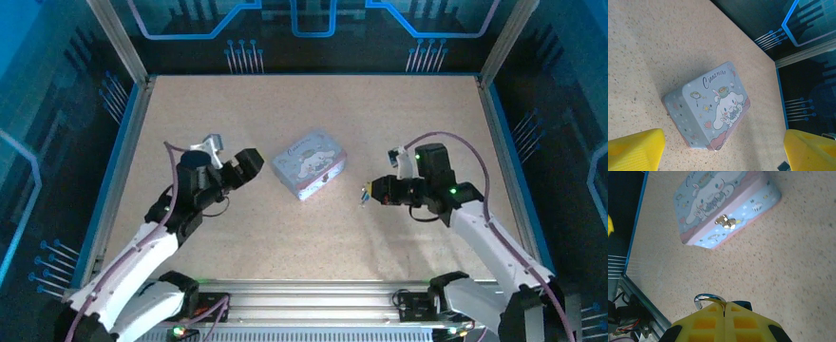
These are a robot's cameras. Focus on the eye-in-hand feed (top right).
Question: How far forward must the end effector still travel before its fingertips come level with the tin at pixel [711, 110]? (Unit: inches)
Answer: 5.4 inches

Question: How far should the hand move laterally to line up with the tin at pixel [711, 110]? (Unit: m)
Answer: left 0.023 metres

